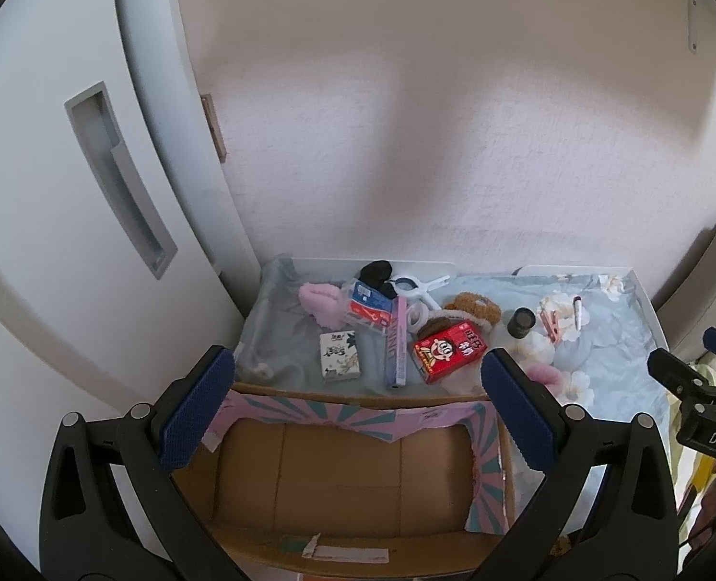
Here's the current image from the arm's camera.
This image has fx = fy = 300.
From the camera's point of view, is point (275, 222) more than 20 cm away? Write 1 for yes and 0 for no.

1

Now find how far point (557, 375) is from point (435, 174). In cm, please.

approximately 32.9 cm

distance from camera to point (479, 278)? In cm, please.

approximately 43.0 cm

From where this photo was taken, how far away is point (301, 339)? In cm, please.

approximately 41.3 cm

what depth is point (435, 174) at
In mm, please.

approximately 317 mm

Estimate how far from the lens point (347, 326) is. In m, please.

approximately 0.424 m

